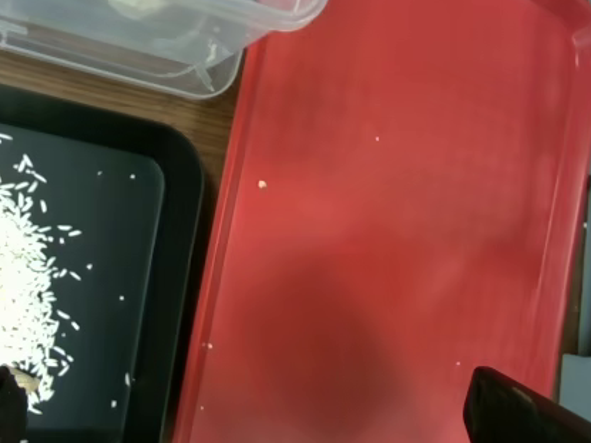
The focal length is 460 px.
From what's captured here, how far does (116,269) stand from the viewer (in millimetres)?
233

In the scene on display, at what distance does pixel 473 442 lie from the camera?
98 millimetres

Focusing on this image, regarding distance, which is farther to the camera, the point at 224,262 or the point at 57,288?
the point at 224,262

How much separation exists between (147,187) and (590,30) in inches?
14.73

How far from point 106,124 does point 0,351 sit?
0.394 ft

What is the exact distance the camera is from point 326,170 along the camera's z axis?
0.965 ft

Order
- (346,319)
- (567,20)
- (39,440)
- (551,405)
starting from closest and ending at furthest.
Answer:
(551,405), (39,440), (346,319), (567,20)

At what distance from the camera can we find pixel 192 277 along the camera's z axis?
0.251m

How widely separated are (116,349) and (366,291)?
0.530 ft

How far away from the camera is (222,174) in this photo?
262 millimetres

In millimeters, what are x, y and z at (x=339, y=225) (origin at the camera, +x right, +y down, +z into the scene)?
(27, 3, 300)

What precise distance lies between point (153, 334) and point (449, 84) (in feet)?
0.859

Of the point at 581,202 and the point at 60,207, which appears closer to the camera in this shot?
the point at 60,207

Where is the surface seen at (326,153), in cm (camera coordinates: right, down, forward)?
(1.9, -4.3, 29.4)

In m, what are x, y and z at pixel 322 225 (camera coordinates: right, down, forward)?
(0.016, 0.003, 0.294)

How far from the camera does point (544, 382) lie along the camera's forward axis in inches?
14.99

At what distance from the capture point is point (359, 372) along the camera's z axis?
0.309m

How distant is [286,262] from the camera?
28.2 cm

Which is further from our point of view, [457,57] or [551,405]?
[457,57]

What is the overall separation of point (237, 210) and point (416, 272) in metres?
0.140

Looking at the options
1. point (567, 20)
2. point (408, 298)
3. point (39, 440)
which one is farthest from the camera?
point (567, 20)

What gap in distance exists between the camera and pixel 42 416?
21.7cm

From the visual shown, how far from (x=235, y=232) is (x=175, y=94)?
0.084 m
